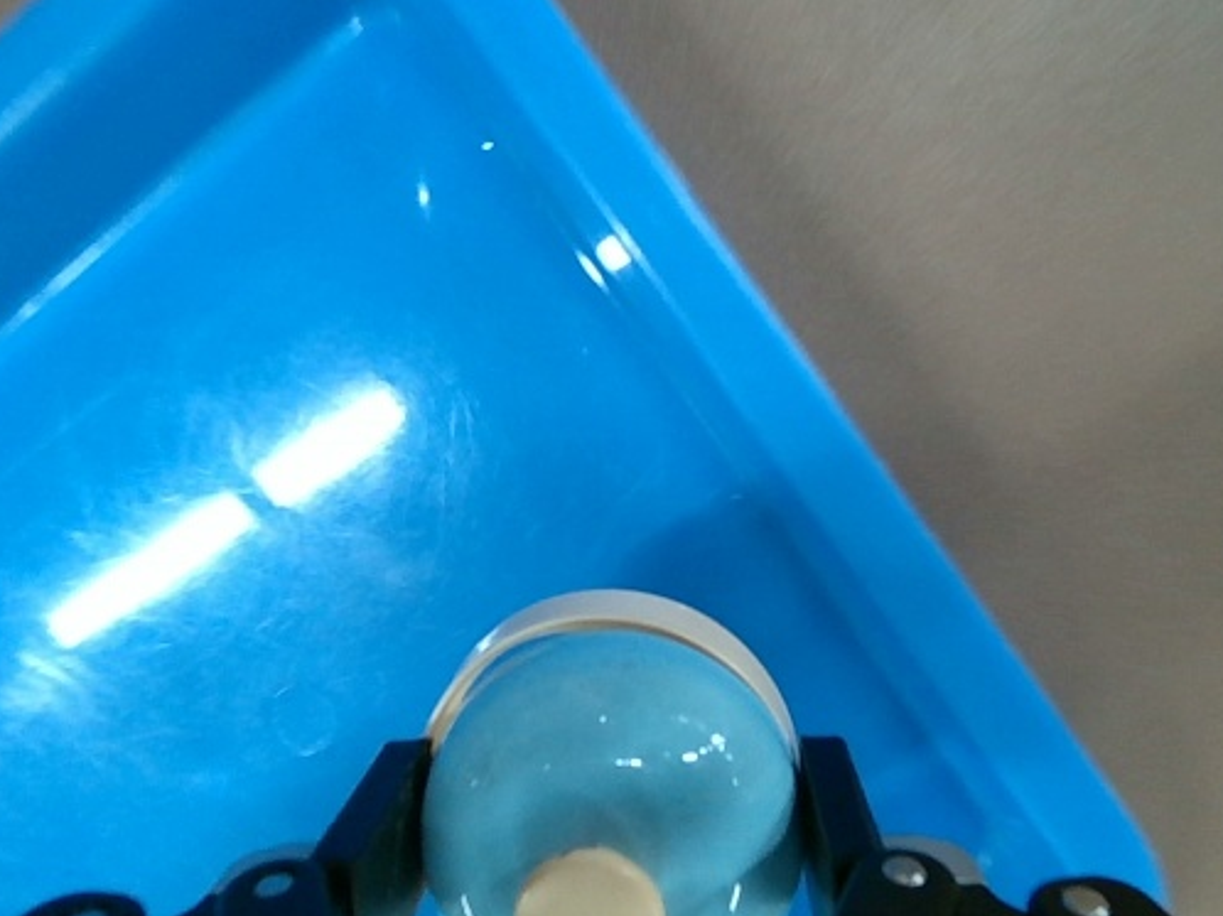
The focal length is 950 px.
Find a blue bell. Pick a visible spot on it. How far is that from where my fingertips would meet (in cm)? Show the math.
Where the fingertips would meet: pixel (613, 779), depth ≈ 16.4 cm
Blue bell: pixel (602, 801), depth ≈ 12.6 cm
Forward = object depth - fingertip depth = 12.6 - 16.4 = -3.8 cm
Right of the fingertips ≈ 0.1 cm
Down from the fingertips ≈ -1.1 cm
Distance = √(forward² + right² + down²) = √((-3.8)² + 0.1² + (-1.1)²) = 4.0 cm
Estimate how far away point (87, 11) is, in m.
0.16
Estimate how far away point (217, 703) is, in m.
0.21
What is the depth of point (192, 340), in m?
0.20
